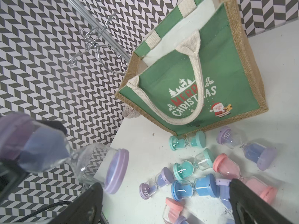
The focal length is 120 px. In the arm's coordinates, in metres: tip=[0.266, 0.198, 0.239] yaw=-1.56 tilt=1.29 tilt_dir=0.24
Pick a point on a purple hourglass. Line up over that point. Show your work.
Purple hourglass: pixel (47, 152)
Going straight down, the gripper lands at: (237, 220)
Error right in the picture ≈ -0.058 m
Error up in the picture ≈ 0.018 m
Picture right, in the arm's axes = (cos(yaw), sin(yaw)) = (cos(-1.56), sin(-1.56)) = (0.011, -1.000)
Picture up, in the arm's axes = (-sin(yaw), cos(yaw)) = (1.000, 0.011)
Move = error right * picture right + error up * picture up = -0.058 * (0.011, -1.000) + 0.018 * (1.000, 0.011) = (0.017, 0.058) m
New position = tip + move = (0.266, 0.198) + (0.017, 0.058) = (0.283, 0.256) m
Distance to move = sqrt(0.017^2 + 0.058^2) = 0.060 m
Lined up before moving (within 0.02 m)? 0.060 >= 0.02, so no
